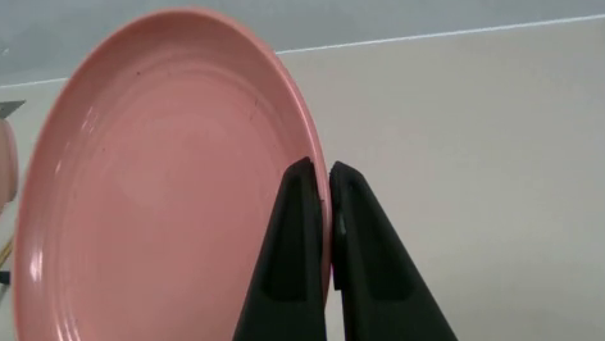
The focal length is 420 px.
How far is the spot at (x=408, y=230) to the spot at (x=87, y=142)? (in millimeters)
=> 244 mm.
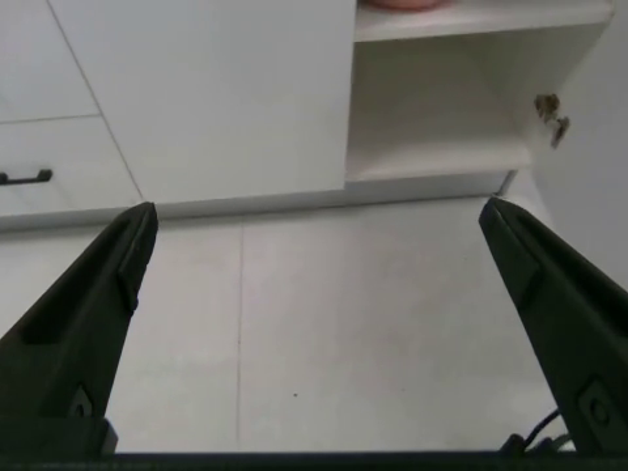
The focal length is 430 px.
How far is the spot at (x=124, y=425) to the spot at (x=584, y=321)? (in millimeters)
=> 694 mm.
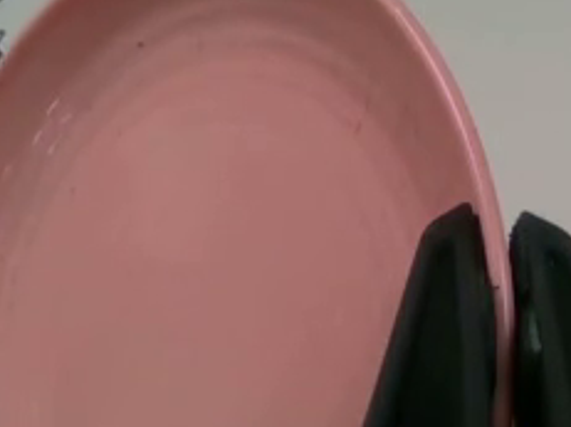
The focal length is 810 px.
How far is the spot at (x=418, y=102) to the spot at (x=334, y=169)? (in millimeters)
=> 25 mm.
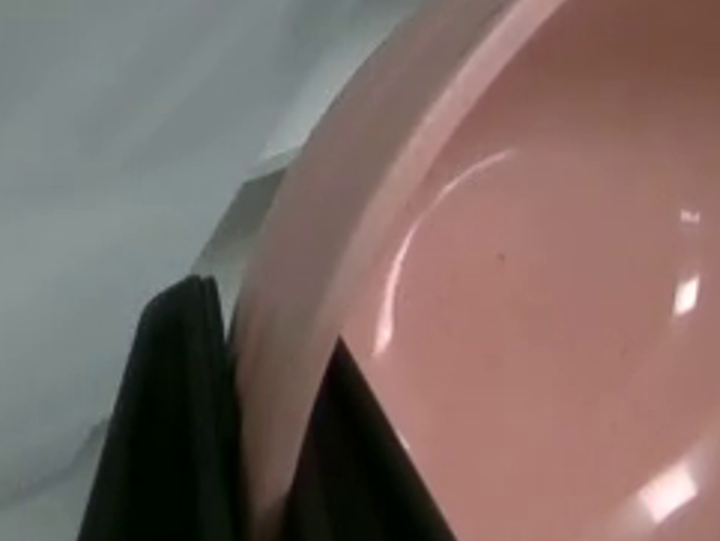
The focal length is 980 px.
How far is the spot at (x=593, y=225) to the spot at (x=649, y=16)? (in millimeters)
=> 32 mm.
